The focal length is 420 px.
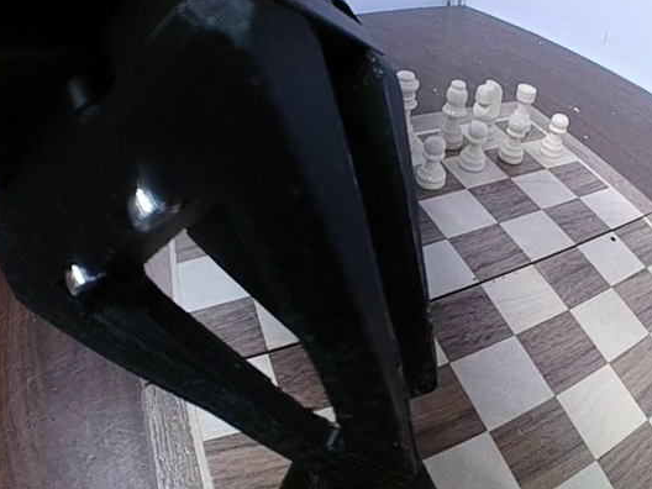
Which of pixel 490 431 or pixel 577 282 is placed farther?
pixel 577 282

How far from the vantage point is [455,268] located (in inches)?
6.97

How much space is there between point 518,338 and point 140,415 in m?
0.16

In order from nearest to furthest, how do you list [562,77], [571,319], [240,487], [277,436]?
[277,436] → [240,487] → [571,319] → [562,77]

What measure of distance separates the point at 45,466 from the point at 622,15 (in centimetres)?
70.2

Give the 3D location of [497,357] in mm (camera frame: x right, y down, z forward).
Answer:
(64, 43, 145)

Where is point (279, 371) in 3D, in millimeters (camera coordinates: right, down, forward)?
(-17, 46, 147)

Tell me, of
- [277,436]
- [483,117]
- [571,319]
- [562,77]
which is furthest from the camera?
[562,77]

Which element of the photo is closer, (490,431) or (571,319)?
(490,431)

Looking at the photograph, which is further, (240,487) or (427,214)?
(427,214)

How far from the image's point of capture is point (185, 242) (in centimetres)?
19.5

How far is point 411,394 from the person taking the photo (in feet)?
0.31

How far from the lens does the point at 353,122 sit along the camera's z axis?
0.08 metres

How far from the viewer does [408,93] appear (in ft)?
0.70

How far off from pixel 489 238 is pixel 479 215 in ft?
0.06

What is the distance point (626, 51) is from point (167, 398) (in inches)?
24.44

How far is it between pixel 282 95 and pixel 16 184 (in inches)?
1.63

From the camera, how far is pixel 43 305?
0.06 m

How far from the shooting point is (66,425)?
153mm

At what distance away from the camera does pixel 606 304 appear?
15.7 cm

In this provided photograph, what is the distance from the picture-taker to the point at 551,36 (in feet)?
1.71

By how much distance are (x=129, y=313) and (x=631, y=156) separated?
374 mm

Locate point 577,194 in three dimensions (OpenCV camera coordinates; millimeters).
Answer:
(144, -28, 210)
